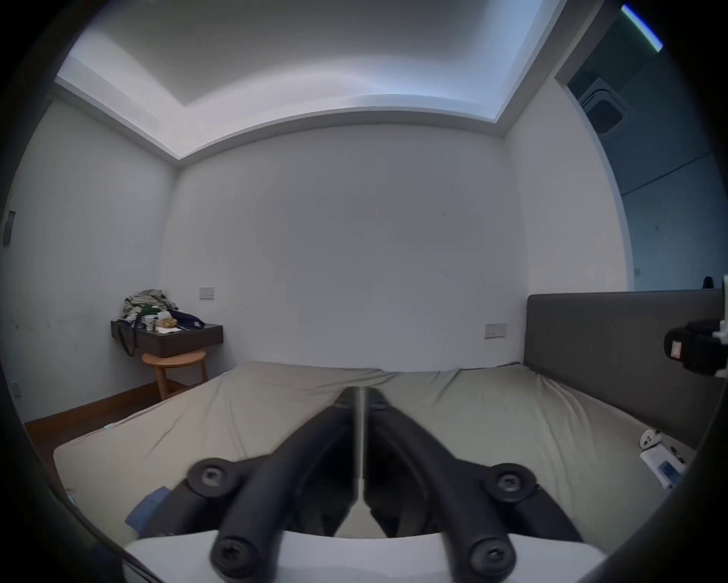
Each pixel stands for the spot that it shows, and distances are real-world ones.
The spot at pixel (x=281, y=323) and the spot at pixel (x=495, y=348) sit about 4.9 feet from each other.
In the comparison between the spot at pixel (x=281, y=323) and the spot at pixel (x=498, y=376), the closer to the camera is the spot at pixel (x=498, y=376).
Along the camera's viewing axis, the spot at pixel (x=389, y=343) is 4.4 feet out.
